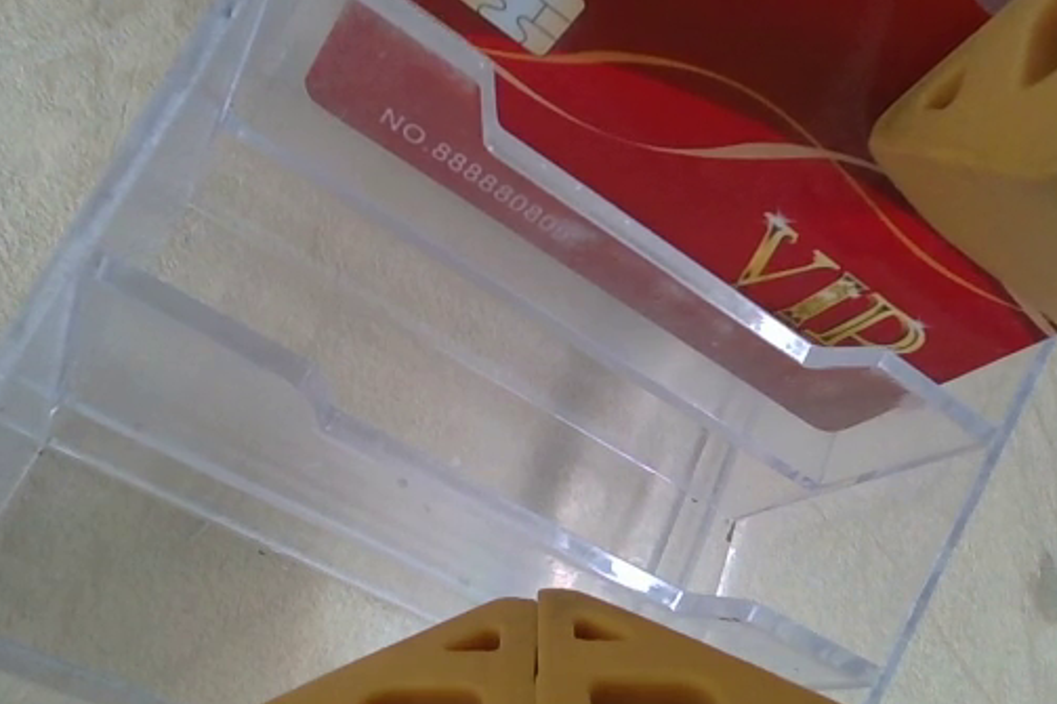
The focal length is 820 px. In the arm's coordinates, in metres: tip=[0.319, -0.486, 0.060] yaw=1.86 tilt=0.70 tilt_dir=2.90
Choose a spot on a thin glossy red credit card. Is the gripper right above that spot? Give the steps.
Thin glossy red credit card: at (698, 11)
Where the gripper would land: (432, 577)
Offset right in the picture ≈ 0.005 m
Offset up in the picture ≈ 0.062 m
Picture right, in the arm's axes = (cos(yaw), sin(yaw)) = (cos(1.86), sin(1.86)) = (-0.285, 0.958)
Picture up, in the arm's axes = (-sin(yaw), cos(yaw)) = (-0.958, -0.285)
Move = offset right × picture right + offset up × picture up = 0.005 × (-0.285, 0.958) + 0.062 × (-0.958, -0.285) = (-0.061, -0.013) m
Target = tip + move = (0.319, -0.486) + (-0.061, -0.013) = (0.258, -0.499) m
Distance to move = √((-0.061)² + (-0.013)²) = 0.062 m
Lined up (within 0.02 m)? 0.062 ≥ 0.02, so no
